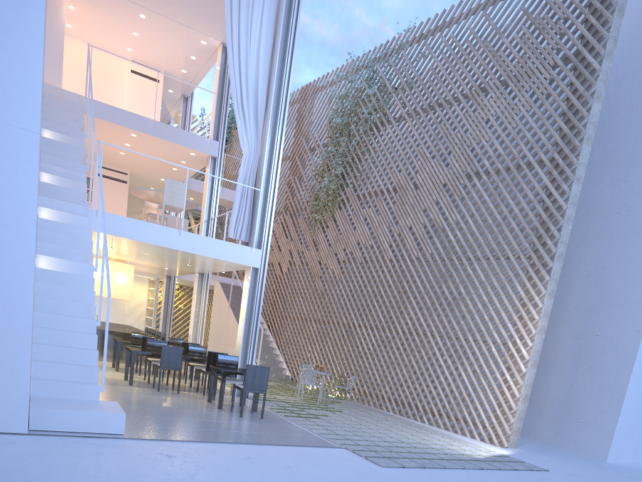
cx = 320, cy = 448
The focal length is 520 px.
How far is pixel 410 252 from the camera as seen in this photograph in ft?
18.4

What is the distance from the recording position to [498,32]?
4.71 meters

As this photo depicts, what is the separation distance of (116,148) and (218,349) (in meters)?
2.99

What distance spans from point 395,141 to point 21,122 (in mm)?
4610

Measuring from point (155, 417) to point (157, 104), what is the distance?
5.57 m

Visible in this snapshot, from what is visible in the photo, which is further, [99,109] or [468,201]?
[99,109]

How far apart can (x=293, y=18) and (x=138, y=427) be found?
3857mm

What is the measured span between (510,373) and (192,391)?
2954mm

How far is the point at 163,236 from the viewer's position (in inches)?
172

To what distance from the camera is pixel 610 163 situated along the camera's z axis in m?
4.92

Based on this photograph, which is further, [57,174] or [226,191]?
[226,191]

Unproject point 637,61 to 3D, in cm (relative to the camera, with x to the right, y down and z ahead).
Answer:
(290, -355, 474)

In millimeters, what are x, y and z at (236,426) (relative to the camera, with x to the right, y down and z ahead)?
(-593, -156, 3629)

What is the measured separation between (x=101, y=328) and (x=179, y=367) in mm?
2266

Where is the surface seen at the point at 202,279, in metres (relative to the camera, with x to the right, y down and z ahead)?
(-1.49, -2.12, 6.47)

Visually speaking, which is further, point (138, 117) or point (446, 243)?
point (138, 117)

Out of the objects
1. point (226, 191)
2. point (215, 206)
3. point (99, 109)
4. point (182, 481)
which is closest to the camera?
point (182, 481)

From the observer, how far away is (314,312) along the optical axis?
709cm

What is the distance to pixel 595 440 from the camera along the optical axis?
4.95 metres

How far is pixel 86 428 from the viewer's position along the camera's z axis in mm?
2777

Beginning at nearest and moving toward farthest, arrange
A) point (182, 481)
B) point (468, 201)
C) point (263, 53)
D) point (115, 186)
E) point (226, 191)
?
point (182, 481) < point (263, 53) < point (468, 201) < point (115, 186) < point (226, 191)

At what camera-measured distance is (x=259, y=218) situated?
15.7 feet

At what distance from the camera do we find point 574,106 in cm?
422
